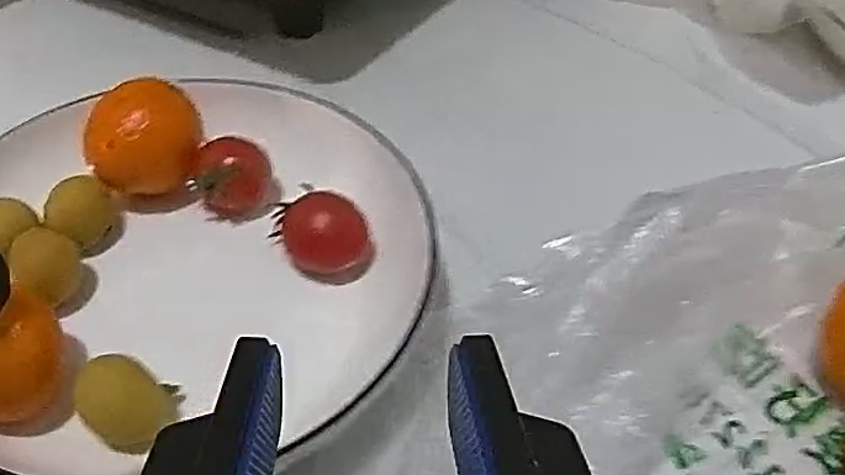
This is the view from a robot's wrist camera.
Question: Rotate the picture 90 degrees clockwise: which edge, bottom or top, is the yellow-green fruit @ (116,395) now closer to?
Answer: top

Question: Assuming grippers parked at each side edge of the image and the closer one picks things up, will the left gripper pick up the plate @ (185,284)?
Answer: yes

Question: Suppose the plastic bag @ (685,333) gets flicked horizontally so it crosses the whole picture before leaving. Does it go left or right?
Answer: left

